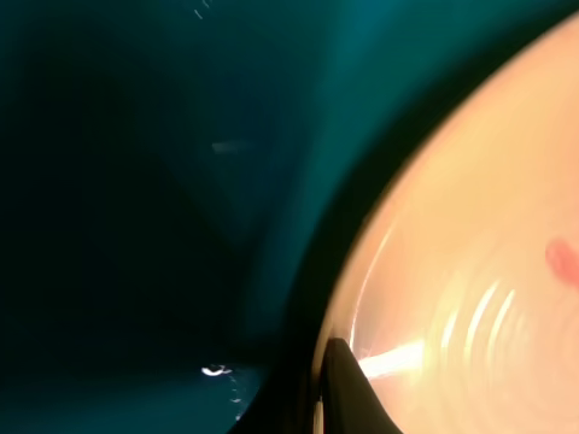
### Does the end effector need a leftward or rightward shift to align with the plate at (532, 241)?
Right, no doubt.

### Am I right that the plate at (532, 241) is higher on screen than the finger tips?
Yes.

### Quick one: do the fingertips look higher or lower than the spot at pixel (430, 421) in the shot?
In the shot, the fingertips appear higher than the spot at pixel (430, 421).

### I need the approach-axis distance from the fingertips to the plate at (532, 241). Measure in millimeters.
14 mm more.

